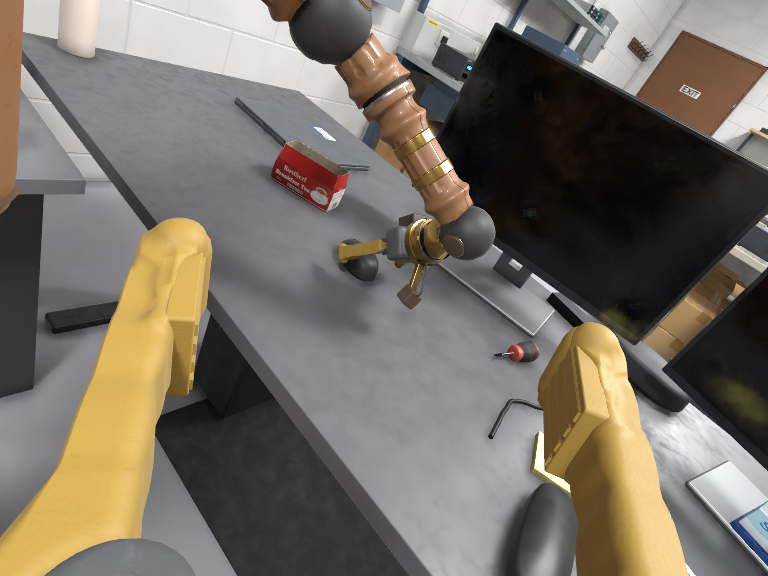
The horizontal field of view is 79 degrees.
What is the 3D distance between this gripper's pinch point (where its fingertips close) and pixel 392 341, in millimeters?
559

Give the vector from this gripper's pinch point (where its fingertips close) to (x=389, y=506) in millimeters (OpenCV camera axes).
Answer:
(4, 215, 335)

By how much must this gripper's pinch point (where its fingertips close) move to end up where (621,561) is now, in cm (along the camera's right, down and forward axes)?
(3.8, 3.7, -6.0)

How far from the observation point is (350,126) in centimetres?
272.9

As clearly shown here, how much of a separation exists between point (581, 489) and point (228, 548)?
1.184 m

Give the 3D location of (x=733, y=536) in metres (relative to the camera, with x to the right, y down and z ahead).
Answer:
(0.507, 0.360, 0.670)

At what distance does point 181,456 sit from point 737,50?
6041 mm

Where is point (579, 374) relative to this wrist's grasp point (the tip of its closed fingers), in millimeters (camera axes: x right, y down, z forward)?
(48, 14, -21)

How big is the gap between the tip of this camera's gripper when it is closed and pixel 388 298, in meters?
0.644

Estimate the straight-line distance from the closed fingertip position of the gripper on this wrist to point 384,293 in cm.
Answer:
65.0

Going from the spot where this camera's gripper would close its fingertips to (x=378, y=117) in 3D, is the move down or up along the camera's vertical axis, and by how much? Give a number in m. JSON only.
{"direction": "up", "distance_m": 0.212}

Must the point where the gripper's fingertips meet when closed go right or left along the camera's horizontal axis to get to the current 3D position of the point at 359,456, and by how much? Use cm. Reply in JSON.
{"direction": "left", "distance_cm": 2.8}

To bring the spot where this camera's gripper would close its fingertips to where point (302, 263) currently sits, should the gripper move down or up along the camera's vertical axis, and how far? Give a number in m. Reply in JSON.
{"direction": "up", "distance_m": 0.047}

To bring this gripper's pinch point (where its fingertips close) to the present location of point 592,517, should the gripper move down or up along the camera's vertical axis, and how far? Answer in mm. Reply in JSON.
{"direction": "down", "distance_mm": 37}

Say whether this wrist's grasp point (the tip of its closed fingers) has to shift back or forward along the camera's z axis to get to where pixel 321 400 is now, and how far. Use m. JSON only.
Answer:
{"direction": "forward", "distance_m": 0.406}

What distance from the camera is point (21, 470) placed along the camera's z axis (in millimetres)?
1011

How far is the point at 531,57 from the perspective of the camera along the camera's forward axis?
80.9cm

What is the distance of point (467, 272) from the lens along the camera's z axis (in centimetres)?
97.1

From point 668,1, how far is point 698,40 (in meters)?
0.567

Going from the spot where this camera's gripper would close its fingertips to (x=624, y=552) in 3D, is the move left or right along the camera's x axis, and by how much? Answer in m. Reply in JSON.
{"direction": "right", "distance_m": 0.039}
